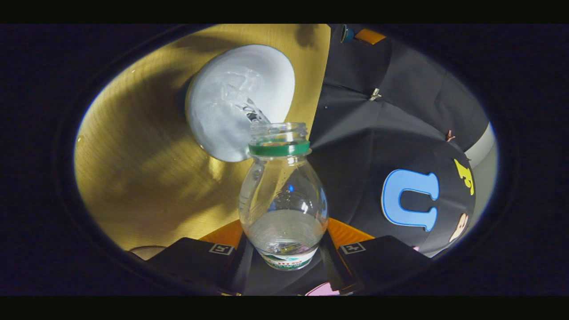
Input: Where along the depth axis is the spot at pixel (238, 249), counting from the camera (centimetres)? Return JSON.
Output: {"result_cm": 8.5}
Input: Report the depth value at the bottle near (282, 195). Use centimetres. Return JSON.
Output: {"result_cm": 8.9}
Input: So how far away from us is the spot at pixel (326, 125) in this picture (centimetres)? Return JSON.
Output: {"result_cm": 64.2}
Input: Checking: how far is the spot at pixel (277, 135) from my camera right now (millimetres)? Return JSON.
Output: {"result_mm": 81}
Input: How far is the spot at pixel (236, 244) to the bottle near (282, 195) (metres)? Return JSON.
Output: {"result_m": 0.054}
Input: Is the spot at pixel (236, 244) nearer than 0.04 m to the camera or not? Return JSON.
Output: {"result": false}
